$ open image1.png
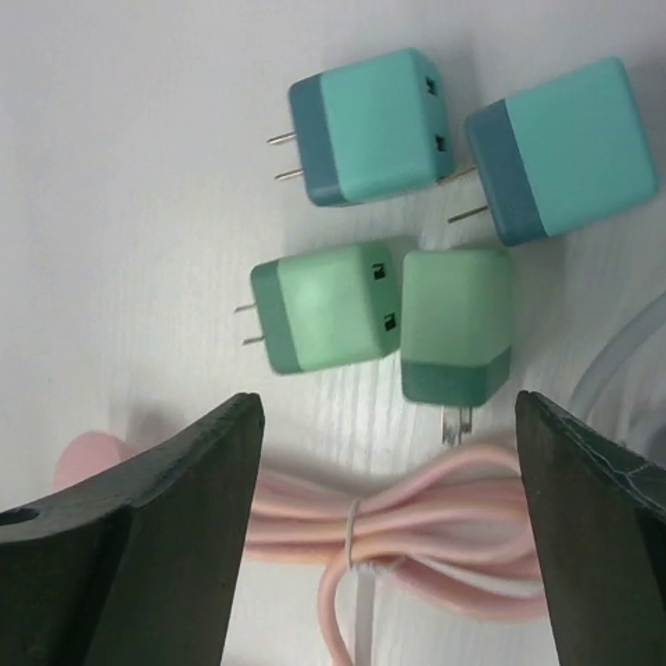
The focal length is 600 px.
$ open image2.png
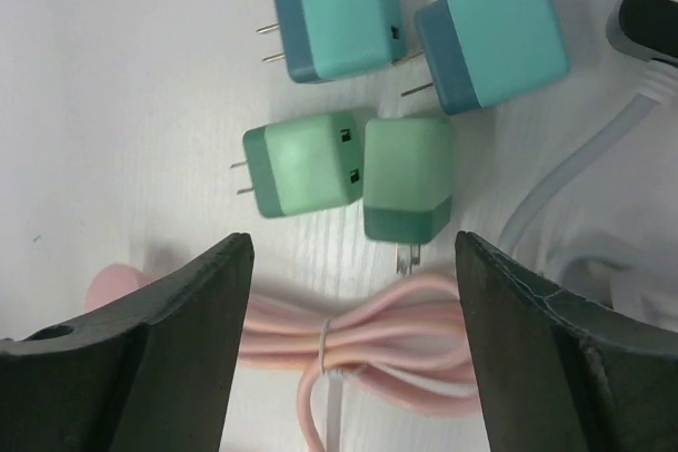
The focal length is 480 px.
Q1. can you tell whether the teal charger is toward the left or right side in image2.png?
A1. Right.

